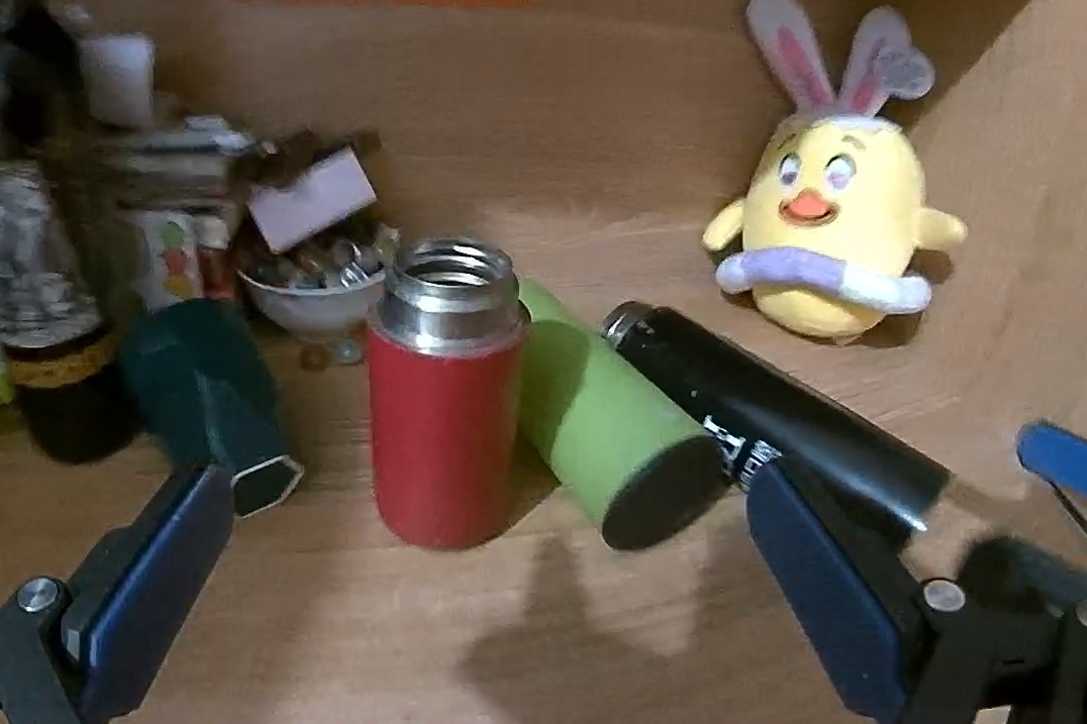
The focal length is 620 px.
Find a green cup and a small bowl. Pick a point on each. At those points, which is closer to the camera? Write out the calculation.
Green cup: pixel (608, 427), depth ≈ 25.8 cm
Small bowl: pixel (318, 300), depth ≈ 35.7 cm
Depths: 25.8 < 35.7
Closer to the camera: green cup
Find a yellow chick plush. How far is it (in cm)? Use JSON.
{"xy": [835, 240], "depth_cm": 39.4}
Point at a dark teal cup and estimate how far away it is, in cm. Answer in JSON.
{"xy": [209, 397], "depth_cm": 24.7}
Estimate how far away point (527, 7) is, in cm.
41.4
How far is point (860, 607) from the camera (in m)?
0.066
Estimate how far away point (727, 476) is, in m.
0.312
